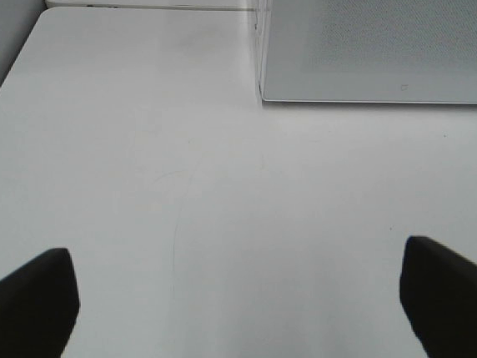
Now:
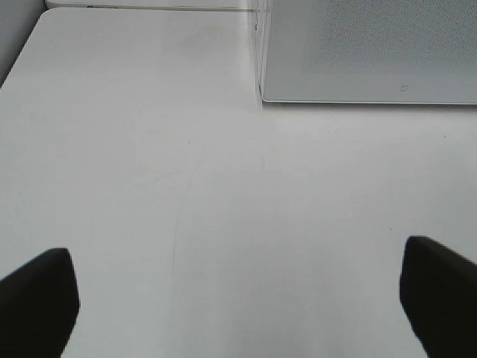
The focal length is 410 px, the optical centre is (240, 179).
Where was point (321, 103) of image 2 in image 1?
[321, 103]
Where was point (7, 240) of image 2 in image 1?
[7, 240]
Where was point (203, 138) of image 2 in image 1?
[202, 137]
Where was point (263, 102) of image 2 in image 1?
[264, 101]
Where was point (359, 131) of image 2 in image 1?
[358, 130]
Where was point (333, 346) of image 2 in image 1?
[333, 346]
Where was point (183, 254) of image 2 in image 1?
[183, 253]
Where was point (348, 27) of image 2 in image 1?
[348, 27]
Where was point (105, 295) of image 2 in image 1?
[105, 295]
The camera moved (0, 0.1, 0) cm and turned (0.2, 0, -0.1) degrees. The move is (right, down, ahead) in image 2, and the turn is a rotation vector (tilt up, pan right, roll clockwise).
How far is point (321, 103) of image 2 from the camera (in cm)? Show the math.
Match in image 1: (321, 103)
Lens distortion: small
Corrected for the turn = (321, 103) rotated by (-0.2, 0, 0.1) degrees = (321, 105)
Shift in y = 105 - 103 = 2 px, too small to triangulate
Depth by eye ≈ 52.2 cm
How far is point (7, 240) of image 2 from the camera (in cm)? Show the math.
Match in image 1: (7, 240)
Lens distortion: small
Corrected for the turn = (7, 240) rotated by (-0.2, 0, 0.1) degrees = (7, 241)
Shift in y = 241 - 240 = 1 px, too small to triangulate
Depth by eye ≈ 38.8 cm
